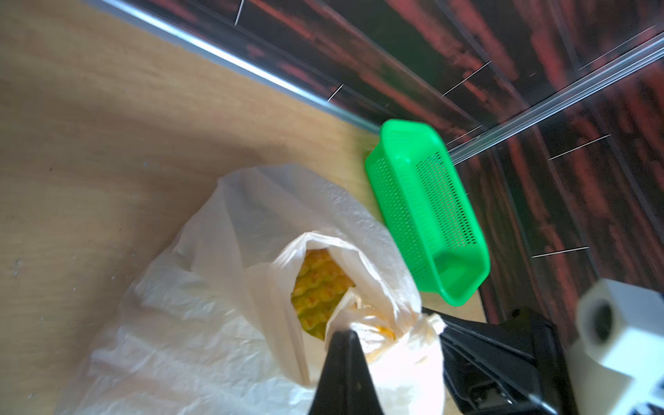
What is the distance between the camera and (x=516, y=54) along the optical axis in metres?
0.479

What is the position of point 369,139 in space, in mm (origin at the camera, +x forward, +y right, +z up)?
(596, 75, 168)

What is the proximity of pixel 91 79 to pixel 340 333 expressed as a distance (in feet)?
1.328

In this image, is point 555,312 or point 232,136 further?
point 555,312

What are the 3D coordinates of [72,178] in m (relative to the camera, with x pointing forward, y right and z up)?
(0.244, -0.280, 0.031)

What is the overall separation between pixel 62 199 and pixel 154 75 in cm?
19.2

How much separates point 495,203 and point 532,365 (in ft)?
2.172

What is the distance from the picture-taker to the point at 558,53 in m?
0.488

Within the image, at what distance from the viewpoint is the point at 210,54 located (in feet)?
1.291

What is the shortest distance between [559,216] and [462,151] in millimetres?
309

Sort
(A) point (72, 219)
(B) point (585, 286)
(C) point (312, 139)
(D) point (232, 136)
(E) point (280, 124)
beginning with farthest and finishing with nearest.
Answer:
(B) point (585, 286)
(C) point (312, 139)
(E) point (280, 124)
(D) point (232, 136)
(A) point (72, 219)

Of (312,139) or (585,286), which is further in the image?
(585,286)

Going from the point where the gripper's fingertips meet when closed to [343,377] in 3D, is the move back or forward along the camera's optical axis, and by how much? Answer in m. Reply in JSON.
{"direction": "back", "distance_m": 0.025}

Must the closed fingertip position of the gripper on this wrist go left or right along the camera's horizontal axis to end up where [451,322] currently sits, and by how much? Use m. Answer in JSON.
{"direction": "right", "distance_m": 0.080}

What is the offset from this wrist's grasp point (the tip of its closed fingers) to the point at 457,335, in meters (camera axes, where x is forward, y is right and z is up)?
(0.069, 0.082, -0.032)

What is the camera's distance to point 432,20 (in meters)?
0.396

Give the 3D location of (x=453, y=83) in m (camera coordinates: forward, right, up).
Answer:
(0.533, 0.258, 0.271)

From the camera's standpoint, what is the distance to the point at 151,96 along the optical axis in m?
0.316

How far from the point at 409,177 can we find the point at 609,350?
1.812 feet

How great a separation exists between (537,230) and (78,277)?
34.58 inches

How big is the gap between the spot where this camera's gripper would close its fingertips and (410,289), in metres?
0.065

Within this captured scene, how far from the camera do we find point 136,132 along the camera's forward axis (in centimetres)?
29.3

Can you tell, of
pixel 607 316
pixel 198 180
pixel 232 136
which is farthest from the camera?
pixel 232 136

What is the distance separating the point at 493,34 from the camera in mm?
434

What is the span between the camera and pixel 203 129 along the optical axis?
0.345 m

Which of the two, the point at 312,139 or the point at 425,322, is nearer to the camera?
the point at 425,322

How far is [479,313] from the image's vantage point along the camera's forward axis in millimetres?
663
